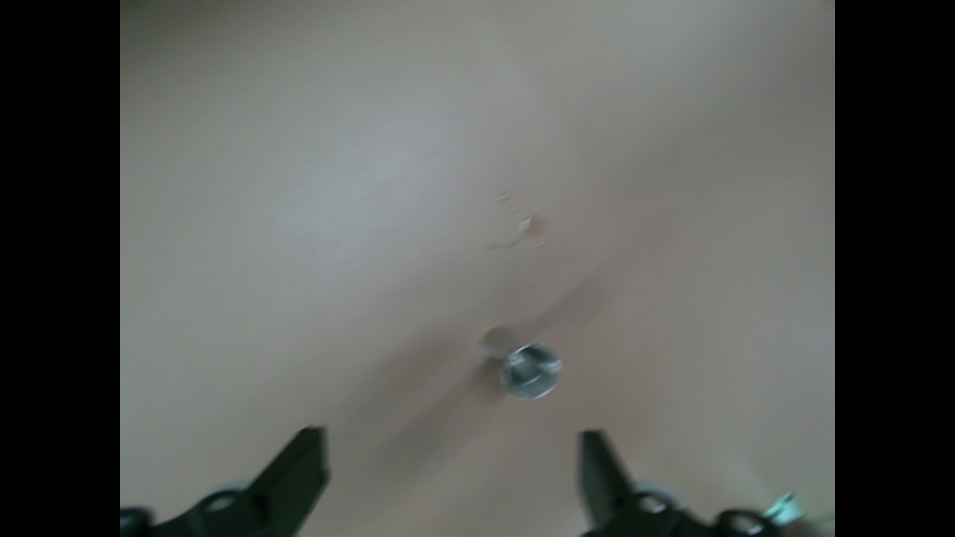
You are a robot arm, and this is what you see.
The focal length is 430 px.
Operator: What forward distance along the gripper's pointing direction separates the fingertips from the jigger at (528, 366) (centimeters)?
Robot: Approximately 23.5 cm.
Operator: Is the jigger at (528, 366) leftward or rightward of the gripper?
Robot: Right.
